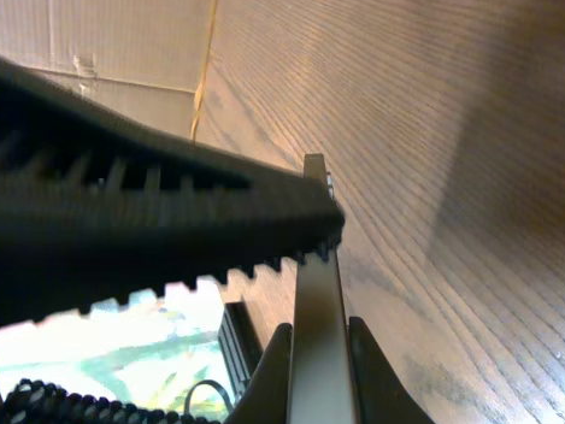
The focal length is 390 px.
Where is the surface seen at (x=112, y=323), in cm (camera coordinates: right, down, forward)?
(-38.6, 25.4, 91.8)

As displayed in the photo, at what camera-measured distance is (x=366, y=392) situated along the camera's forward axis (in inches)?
2.54

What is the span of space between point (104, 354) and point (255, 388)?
1033 millimetres

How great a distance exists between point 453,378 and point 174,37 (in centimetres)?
61.2

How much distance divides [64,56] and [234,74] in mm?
261

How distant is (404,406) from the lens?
59mm

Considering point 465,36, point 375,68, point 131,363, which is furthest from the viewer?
point 131,363

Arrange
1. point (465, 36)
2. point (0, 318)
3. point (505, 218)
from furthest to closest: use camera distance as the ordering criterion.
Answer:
point (465, 36) → point (505, 218) → point (0, 318)

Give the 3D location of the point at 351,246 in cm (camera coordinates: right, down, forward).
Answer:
(4.8, 2.4, 26.7)

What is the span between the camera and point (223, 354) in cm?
45.9

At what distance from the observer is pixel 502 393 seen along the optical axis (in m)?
0.160

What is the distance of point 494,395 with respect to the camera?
0.164 m

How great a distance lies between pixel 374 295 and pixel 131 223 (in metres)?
0.224

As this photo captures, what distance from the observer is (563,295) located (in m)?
0.139

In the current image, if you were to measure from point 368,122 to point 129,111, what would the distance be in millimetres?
519

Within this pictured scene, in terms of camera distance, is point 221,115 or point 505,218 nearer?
point 505,218

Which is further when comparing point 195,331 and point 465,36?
point 195,331

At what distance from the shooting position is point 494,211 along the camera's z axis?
0.543ft

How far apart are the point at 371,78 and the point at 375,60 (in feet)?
0.037

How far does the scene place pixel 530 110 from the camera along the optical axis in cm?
15.1

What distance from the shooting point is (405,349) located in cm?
21.6

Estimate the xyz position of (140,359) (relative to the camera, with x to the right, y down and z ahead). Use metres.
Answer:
(-0.357, 0.373, 1.011)
